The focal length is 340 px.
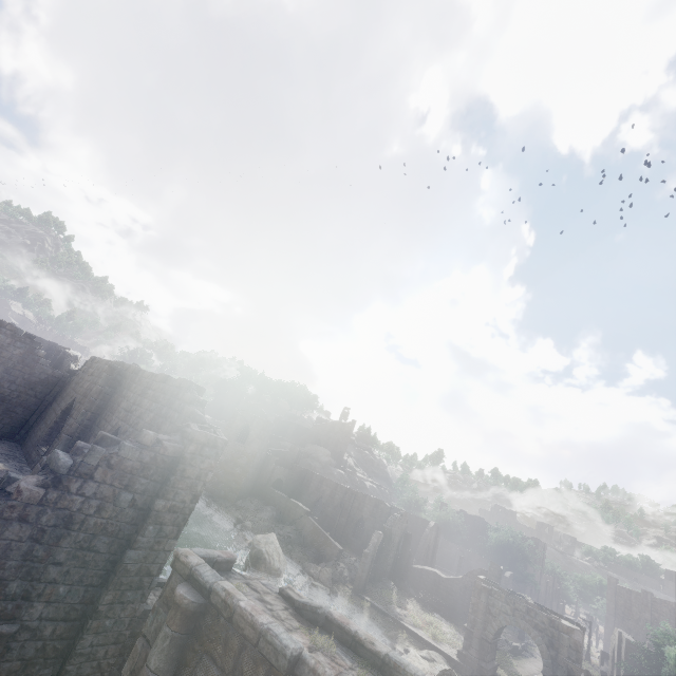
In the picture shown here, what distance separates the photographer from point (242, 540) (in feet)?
114

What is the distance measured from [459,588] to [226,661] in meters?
42.6

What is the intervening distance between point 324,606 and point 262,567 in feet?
88.0

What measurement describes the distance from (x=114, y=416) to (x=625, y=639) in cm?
5024

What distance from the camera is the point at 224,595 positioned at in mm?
6230

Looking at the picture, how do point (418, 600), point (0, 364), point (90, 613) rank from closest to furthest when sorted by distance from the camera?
point (90, 613) → point (0, 364) → point (418, 600)

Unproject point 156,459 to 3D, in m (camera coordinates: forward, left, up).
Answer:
(10.46, 5.61, -3.78)

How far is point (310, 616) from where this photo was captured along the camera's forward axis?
7266mm

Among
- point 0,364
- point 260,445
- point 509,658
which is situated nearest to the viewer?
point 0,364

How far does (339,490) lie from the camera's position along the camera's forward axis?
50.7m

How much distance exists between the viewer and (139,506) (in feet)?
33.3

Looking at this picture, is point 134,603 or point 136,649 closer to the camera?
point 136,649

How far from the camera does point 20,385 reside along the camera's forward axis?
22594 millimetres

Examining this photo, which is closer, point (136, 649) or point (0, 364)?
point (136, 649)

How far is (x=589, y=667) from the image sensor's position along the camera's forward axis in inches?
1715

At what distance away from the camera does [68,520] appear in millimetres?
8930

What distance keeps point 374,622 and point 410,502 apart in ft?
161

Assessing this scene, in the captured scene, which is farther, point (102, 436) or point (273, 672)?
point (102, 436)

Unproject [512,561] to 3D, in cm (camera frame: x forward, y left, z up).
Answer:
(6097, -3153, -4030)

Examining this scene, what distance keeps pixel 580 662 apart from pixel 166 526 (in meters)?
31.3

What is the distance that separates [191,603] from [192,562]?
816mm

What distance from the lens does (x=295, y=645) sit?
5.39m

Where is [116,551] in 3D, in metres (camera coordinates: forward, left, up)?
(9.77, 6.39, -6.18)
